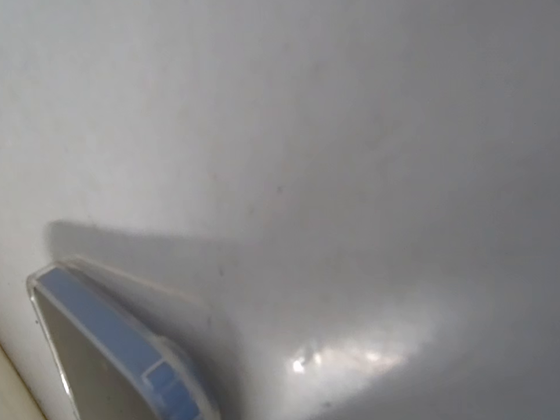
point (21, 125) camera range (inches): 3.6
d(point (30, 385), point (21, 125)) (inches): 6.8
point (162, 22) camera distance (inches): 2.5
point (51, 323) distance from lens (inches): 4.1
